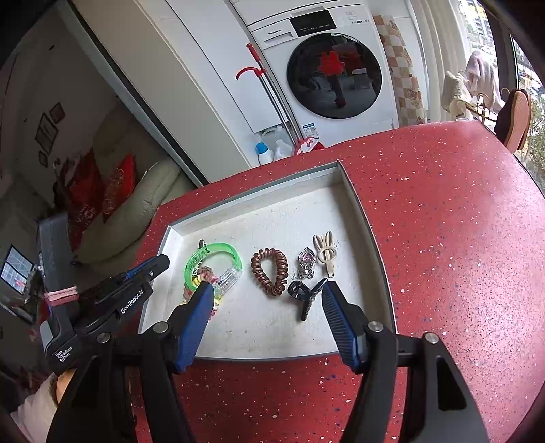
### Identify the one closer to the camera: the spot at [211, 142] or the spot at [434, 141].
spot at [434, 141]

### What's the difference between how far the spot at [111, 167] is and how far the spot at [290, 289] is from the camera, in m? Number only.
1.070

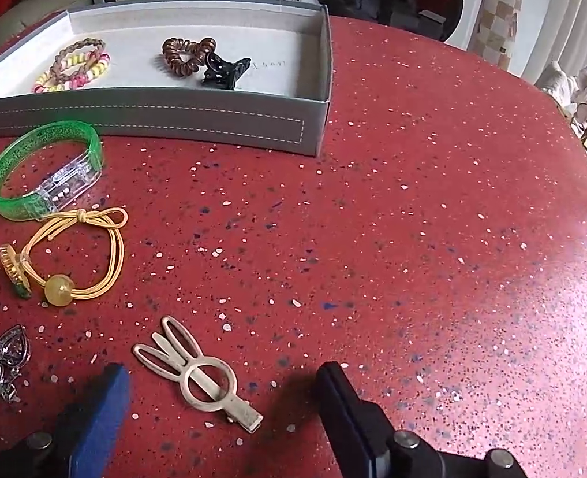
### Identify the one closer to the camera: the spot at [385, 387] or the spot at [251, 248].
spot at [385, 387]

